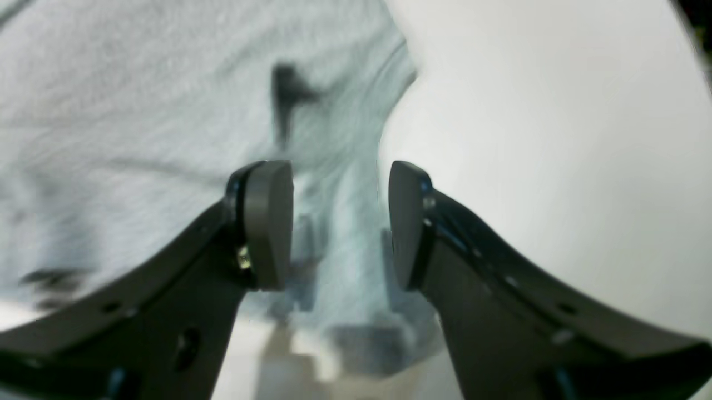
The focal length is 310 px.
I need the actual distance from the spot at (328, 315) to the spot at (621, 37), not the on-screen one. Tell me briefly.
Answer:
Estimated: 11.4 inches.
The spot at (319, 136) is how far from the camera? Tell me briefly.
Answer:
Maybe 7.8 inches.
Could you work out the distance between the spot at (104, 232) and the spot at (34, 98)? Tell me briefly.
Answer:
4.3 inches
between the spot at (104, 232) and the spot at (621, 37) which is further from camera
Tell me briefly.
Answer:
The spot at (621, 37).
